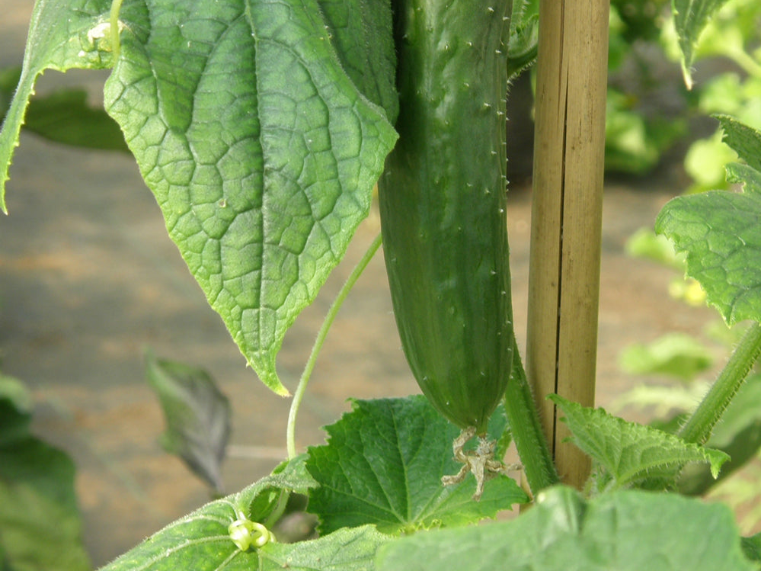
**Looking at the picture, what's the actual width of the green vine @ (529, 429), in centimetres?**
0.9 centimetres

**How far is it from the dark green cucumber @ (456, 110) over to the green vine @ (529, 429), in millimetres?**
111 millimetres

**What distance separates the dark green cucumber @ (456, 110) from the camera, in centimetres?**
45.3 centimetres

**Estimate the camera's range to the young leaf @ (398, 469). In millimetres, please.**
533 millimetres

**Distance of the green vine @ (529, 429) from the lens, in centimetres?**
50.4 centimetres

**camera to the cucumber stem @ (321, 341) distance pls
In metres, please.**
0.508 metres

